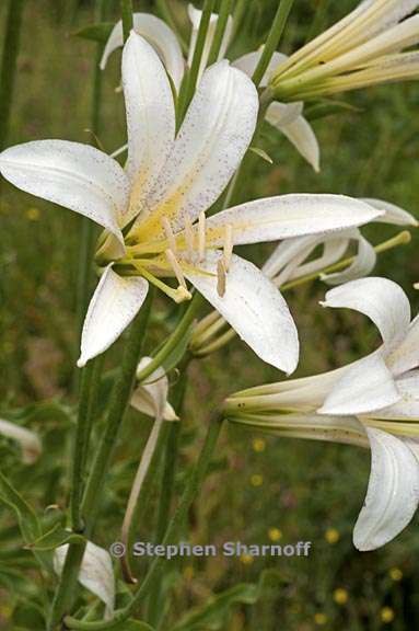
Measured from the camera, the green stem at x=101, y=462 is 711 millimeters away.
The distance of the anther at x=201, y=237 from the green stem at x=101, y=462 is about 125 millimeters.
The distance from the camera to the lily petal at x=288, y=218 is 644 millimeters.
